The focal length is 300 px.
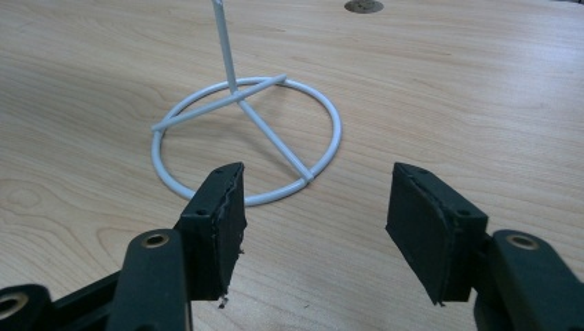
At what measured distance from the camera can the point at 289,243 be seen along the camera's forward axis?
0.156 metres

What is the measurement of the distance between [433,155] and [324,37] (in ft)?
0.623

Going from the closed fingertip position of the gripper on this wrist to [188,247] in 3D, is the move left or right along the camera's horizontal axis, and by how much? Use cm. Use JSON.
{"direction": "left", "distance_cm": 3.3}

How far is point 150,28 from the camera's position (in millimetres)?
365

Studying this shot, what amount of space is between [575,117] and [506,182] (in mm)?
94

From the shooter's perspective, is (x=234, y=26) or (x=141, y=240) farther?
(x=234, y=26)

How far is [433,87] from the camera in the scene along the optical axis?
246 mm

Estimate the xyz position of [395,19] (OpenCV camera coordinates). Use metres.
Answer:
(0.121, -0.168, 0.342)

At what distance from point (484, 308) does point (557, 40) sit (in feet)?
1.144

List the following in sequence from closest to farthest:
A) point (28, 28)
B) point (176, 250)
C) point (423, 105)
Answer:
point (176, 250) < point (423, 105) < point (28, 28)

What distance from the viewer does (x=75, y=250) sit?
0.160m

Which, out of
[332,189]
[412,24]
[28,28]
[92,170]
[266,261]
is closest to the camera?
[266,261]

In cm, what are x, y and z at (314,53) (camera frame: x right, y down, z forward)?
(2.4, -11.2, 29.6)

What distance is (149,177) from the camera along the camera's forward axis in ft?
0.637

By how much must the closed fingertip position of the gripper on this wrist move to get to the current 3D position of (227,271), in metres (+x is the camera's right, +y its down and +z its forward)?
(-0.026, 0.019, -0.034)

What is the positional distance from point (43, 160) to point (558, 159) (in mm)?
344

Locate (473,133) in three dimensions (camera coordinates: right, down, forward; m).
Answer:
(0.126, -0.023, 0.205)

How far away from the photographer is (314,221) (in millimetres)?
164

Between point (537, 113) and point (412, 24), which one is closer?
point (537, 113)

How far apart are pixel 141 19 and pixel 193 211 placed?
41.0 cm

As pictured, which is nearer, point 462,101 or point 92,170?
point 92,170

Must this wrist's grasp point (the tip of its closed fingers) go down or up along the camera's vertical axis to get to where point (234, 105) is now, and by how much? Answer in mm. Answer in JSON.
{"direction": "up", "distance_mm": 57}

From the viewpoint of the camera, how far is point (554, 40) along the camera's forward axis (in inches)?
11.45

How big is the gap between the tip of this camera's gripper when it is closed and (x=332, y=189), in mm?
68

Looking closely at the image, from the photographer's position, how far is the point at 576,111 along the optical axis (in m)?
0.216

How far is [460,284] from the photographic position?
7.3 centimetres

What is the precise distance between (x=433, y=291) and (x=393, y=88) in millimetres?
201
